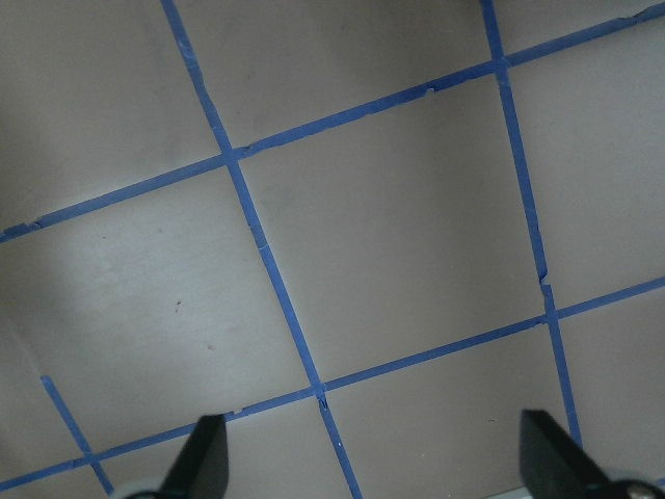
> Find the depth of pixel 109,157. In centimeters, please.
40.6
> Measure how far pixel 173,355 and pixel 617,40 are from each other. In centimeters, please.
47.7
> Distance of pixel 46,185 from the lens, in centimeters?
41.1
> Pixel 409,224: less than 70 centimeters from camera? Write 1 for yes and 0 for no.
1
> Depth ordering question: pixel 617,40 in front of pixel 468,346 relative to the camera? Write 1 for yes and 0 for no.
1
